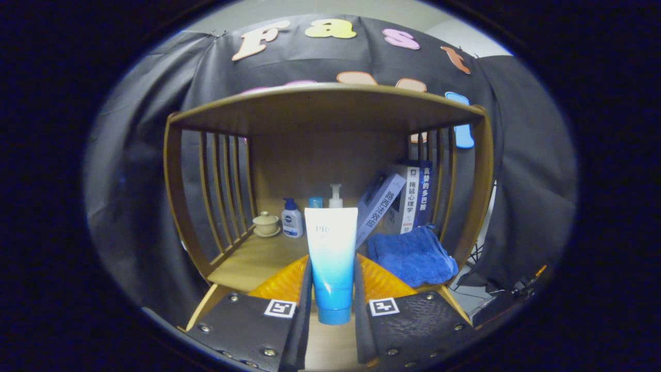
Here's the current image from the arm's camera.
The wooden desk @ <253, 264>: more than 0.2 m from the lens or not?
Yep.
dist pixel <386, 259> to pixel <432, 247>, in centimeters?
11.6 cm.
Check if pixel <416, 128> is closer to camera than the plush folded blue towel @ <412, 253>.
Nope.
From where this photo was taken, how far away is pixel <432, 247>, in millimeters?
309 mm.
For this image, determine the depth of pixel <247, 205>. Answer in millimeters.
516 mm.
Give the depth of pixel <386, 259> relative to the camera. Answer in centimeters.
29.5 cm.
